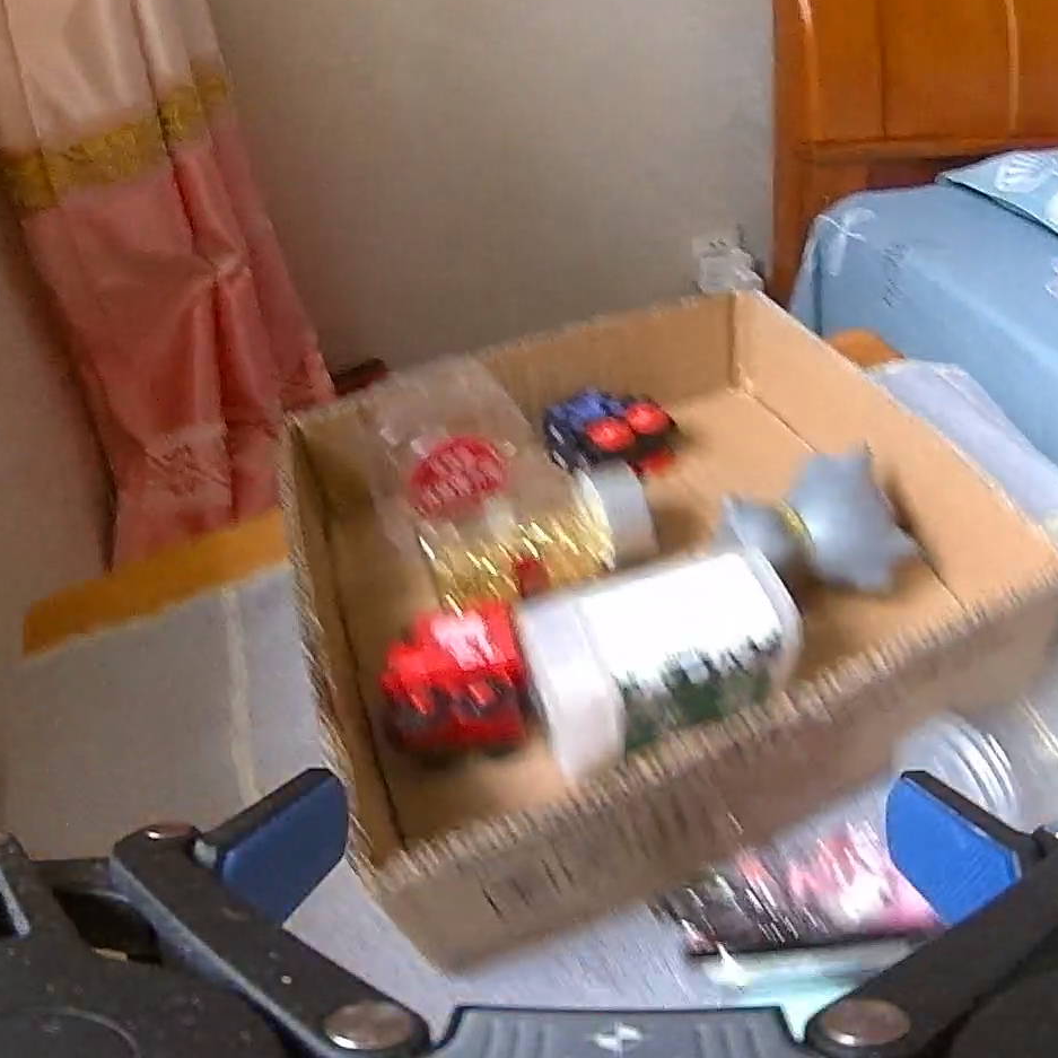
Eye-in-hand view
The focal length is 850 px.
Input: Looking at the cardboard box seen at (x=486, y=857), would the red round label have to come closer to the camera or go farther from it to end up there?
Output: closer
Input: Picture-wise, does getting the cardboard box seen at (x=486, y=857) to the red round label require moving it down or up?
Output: up
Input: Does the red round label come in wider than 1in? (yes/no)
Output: yes
